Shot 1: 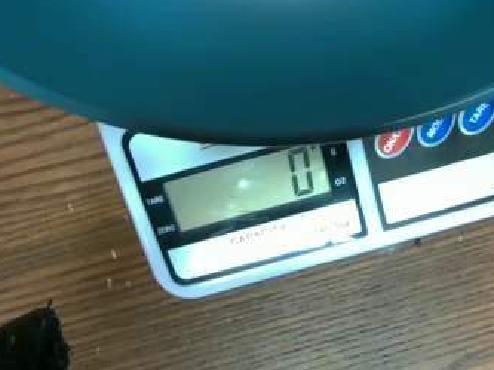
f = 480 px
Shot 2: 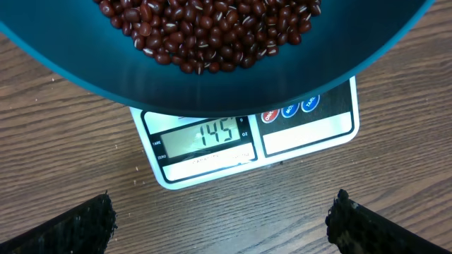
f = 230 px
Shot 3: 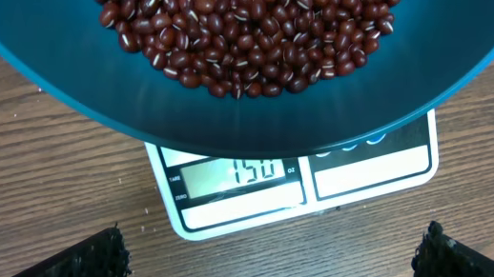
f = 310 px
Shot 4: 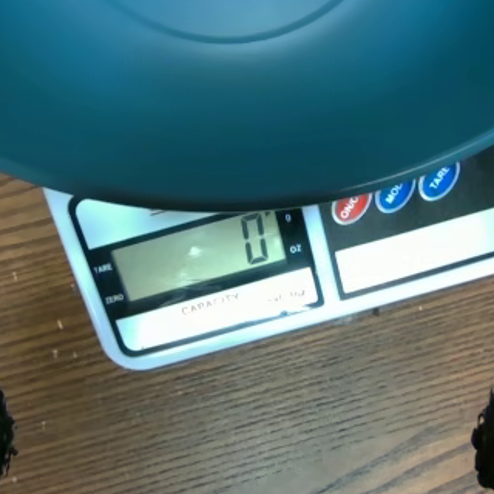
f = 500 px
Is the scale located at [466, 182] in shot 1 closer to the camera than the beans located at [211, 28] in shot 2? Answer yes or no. No.
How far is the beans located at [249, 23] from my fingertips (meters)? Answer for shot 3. 0.09 metres.
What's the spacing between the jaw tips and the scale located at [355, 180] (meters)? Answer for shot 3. 0.09 metres.
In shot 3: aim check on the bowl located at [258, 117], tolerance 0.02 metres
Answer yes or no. No.
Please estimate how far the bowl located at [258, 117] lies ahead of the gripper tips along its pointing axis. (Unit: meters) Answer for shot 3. 0.03 metres.
